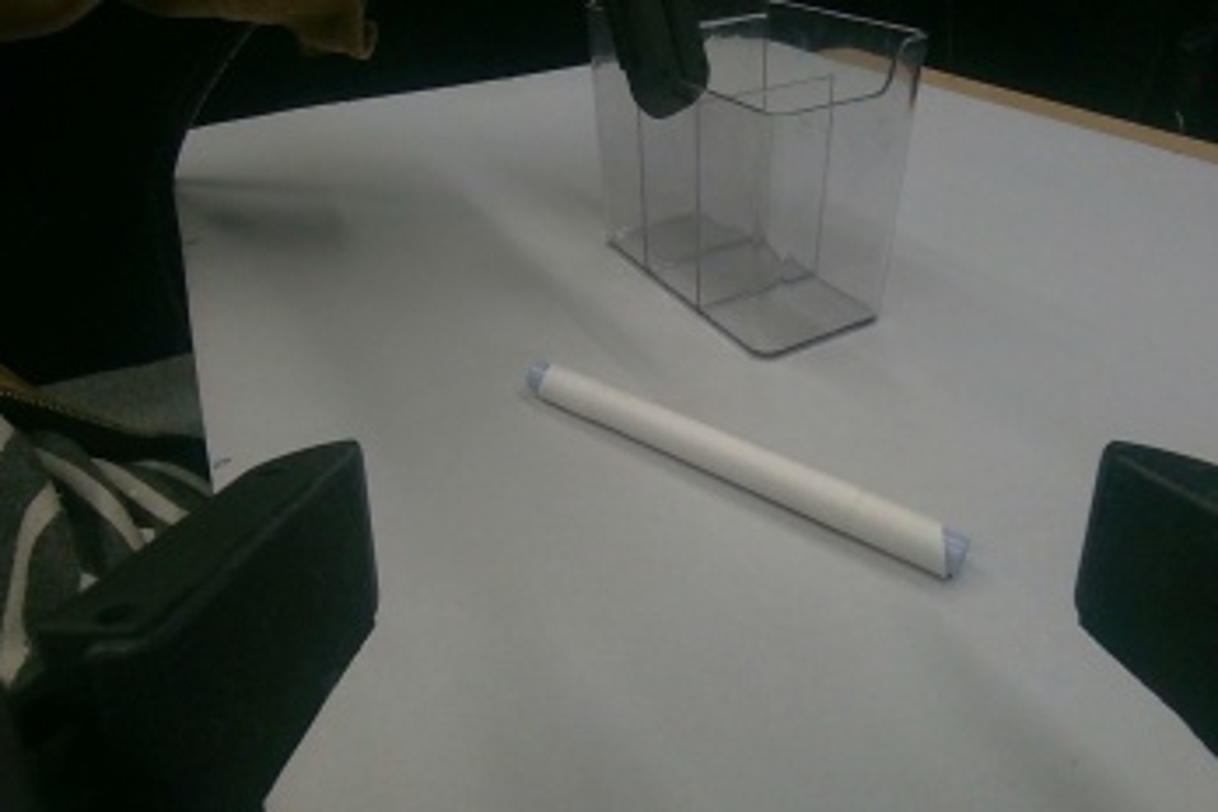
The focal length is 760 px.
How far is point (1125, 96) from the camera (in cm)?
158.5
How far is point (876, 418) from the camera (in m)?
0.248
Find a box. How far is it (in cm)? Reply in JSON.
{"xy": [750, 183], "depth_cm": 24.0}
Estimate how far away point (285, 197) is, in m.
0.420
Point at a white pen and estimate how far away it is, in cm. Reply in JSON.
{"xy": [848, 509], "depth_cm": 20.1}
